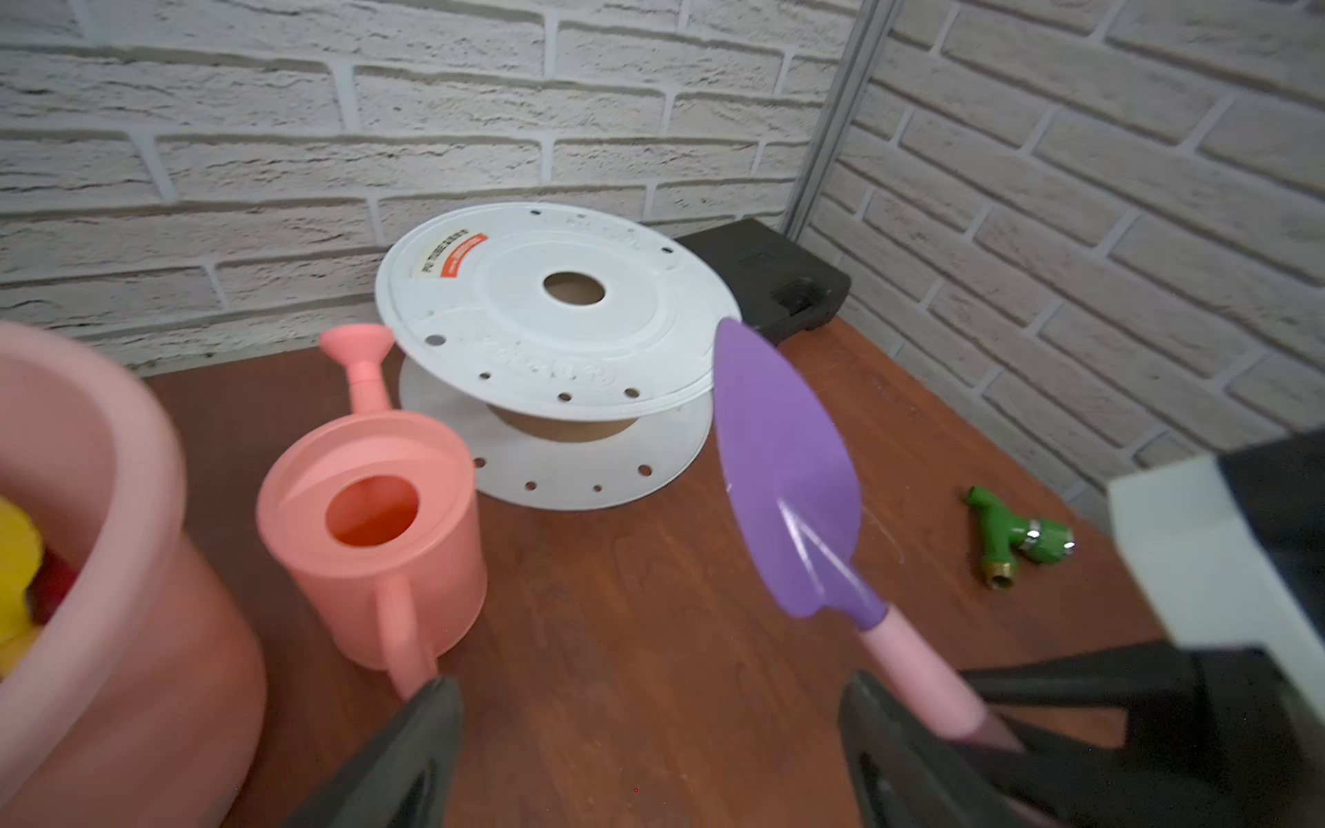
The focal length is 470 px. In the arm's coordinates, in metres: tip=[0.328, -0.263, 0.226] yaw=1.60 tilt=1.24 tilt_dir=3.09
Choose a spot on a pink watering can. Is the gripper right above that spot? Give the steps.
Pink watering can: at (379, 516)
Where the gripper would land: (564, 823)
Gap right in the picture ~ -0.116 m
Gap up in the picture ~ 0.107 m
Picture right, in the arm's axes = (cos(yaw), sin(yaw)) = (cos(1.60), sin(1.60)) = (-0.029, 1.000)
Picture up, in the arm's axes = (-sin(yaw), cos(yaw)) = (-1.000, -0.029)
Move = gap right * picture right + gap up * picture up = -0.116 * (-0.029, 1.000) + 0.107 * (-1.000, -0.029) = (-0.104, -0.119) m
New position = tip + move = (0.328, -0.263) + (-0.104, -0.119) = (0.224, -0.382) m
Length of the move = sqrt((-0.104)**2 + (-0.119)**2) = 0.158 m
Lined up (within 0.02 m)? 0.158 >= 0.02, so no
